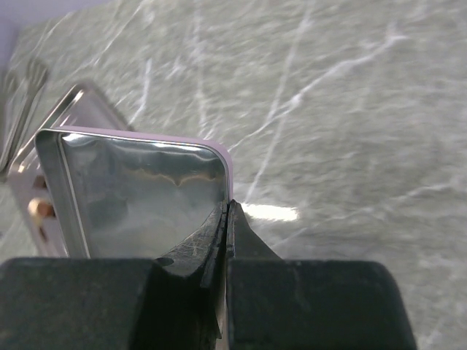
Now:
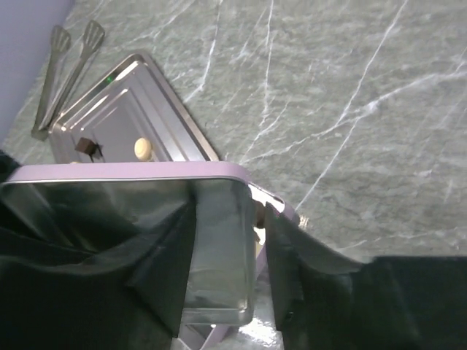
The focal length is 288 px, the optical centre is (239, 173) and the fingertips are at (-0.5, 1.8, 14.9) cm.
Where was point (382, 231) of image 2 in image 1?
[319, 216]
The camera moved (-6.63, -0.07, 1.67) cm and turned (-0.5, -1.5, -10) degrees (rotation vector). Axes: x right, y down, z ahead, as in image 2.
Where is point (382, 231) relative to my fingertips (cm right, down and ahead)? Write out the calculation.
Match in image 1: (319, 216)
Lens distortion: small
Corrected for the turn = (319, 216) rotated by (0.5, 1.5, 10) degrees = (318, 228)
Disparity in x = 318 − 382 = -64 px
Pixels from centre = 318 − 239 = 79 px
Depth = (focal length × move right − pixels from centre × move ahead) / disparity = (288 × (-6.63) − 79 × 1.67) / (-64) = (-1909.44 − 131.93) / (-64) = -2041.37 / (-64) = 31.9 cm
Right of the camera ≈ 16.1 cm
Down from the camera ≈ 6.5 cm
Offset = (right, down, depth) − fingertips = (16.1, 6.5, 31.9) − (-0.5, 1.8, 14.9) = (16.6, 4.7, 17.0) cm
Would the fingertips close on that exact spot? no
